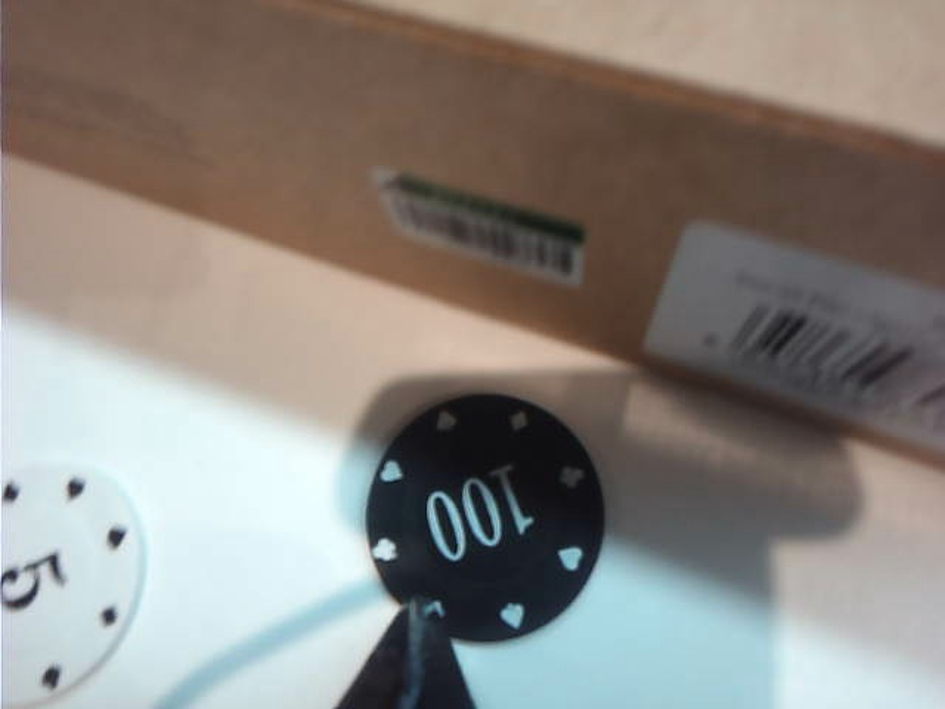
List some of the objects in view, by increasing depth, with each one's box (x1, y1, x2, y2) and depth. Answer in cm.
- brown cardboard box: [3, 0, 945, 359]; 8.0 cm
- black poker chip: [366, 394, 604, 641]; 10.8 cm
- white poker chip: [0, 468, 145, 708]; 11.2 cm

